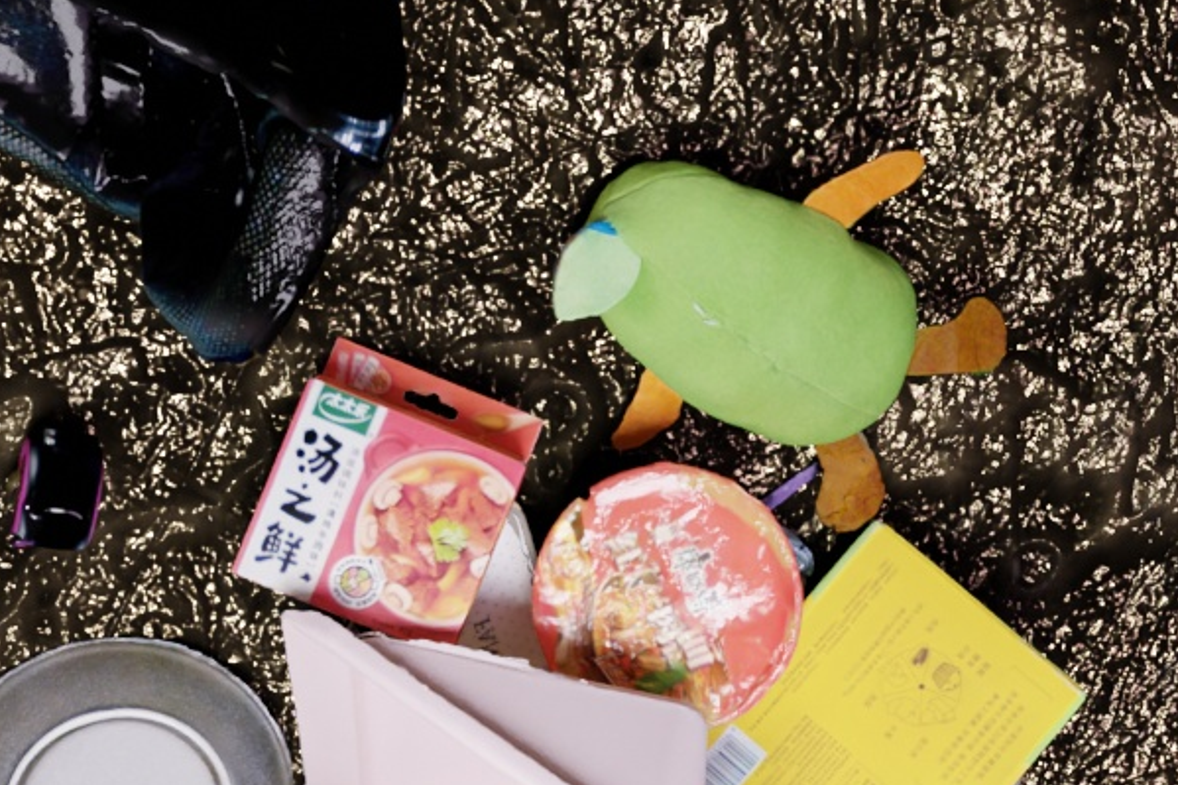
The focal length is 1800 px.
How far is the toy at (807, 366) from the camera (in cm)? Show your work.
Edge pixels: (558, 317), (1004, 317)
True size ≈ 23.1 cm
Size in the image = 1004 − 558 = 446 px
Depth = focal length × true size / size in the image = 1800 × 23.1 / 446 = 93.2 cm
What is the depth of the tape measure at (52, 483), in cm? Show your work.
Edge pixels: (70, 416), (52, 548)
True size ≈ 6.3 cm
Size in the image = √((70 − 52)² + (548 − 416)²) = 133 px
Depth = focal length × true size / size in the image = 1800 × 6.3 / 133 = 85.3 cm
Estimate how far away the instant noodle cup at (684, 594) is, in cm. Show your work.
Edge pixels: (532, 593), (803, 593)
True size ≈ 14.4 cm
Size in the image = 803 − 532 = 271 px
Depth = focal length × true size / size in the image = 1800 × 14.4 / 271 = 95.6 cm
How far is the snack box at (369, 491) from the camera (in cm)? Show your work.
Edge pixels: (438, 377), (339, 617)
True size ≈ 12.7 cm
Size in the image = √((438 − 339)² + (617 − 377)²) = 260 px
Depth = focal length × true size / size in the image = 1800 × 12.7 / 260 = 87.9 cm
